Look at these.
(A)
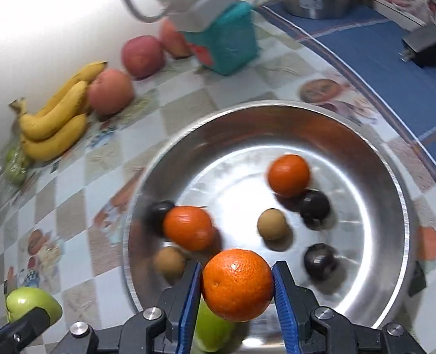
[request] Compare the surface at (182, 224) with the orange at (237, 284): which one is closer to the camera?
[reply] the orange at (237, 284)
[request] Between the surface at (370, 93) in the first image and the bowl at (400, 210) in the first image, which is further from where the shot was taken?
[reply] the surface at (370, 93) in the first image
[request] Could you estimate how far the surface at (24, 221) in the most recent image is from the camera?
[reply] approximately 32.3 centimetres
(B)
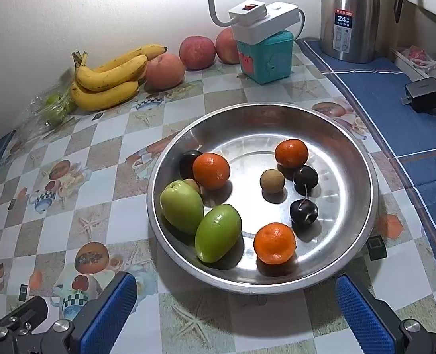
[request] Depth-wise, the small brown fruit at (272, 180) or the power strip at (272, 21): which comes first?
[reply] the small brown fruit
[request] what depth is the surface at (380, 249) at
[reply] approximately 19.0 centimetres
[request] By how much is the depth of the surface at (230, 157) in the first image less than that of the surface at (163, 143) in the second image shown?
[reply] 9.8 centimetres
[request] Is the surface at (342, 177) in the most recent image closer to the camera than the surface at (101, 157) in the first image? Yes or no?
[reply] yes
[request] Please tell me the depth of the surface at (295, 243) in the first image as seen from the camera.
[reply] approximately 18.0 centimetres
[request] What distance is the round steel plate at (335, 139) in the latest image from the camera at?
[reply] approximately 25.8 centimetres
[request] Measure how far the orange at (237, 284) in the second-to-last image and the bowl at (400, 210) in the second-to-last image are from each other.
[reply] approximately 12.9 centimetres
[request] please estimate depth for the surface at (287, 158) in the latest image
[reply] approximately 25.1 centimetres
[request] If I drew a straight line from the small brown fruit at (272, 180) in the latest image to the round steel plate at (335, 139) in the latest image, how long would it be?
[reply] approximately 9.7 centimetres
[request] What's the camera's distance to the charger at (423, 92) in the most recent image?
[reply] approximately 27.7 centimetres
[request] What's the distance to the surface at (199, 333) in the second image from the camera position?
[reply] approximately 17.8 centimetres
